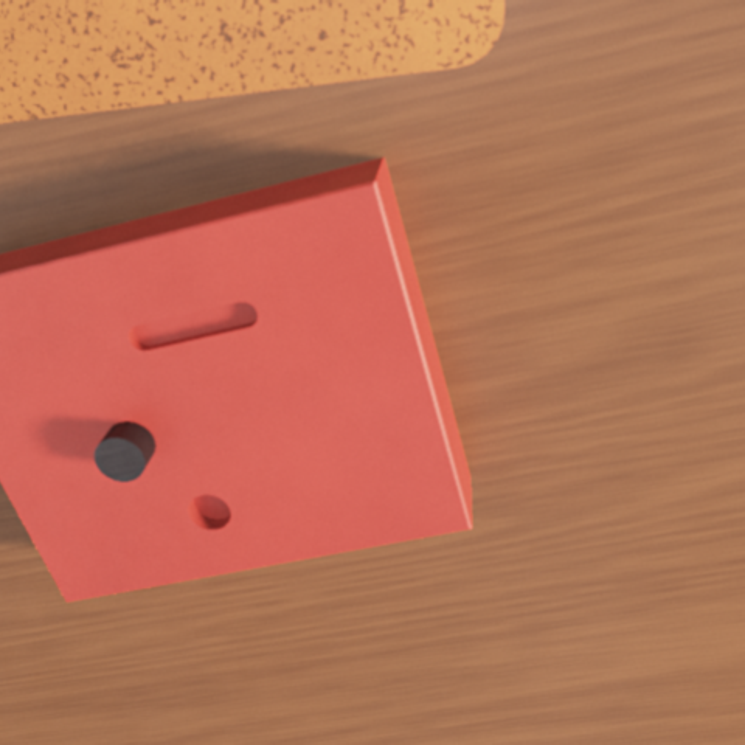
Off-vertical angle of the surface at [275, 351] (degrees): 90
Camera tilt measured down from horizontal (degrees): 63
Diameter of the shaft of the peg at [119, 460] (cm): 1
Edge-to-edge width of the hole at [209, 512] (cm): 1
